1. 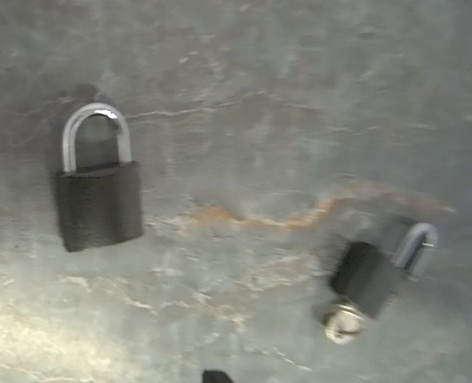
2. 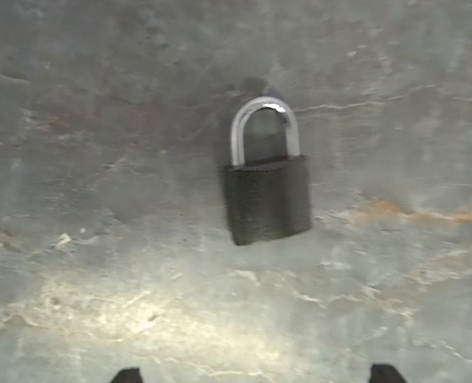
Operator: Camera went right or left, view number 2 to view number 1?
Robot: right
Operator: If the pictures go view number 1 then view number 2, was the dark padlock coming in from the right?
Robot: no
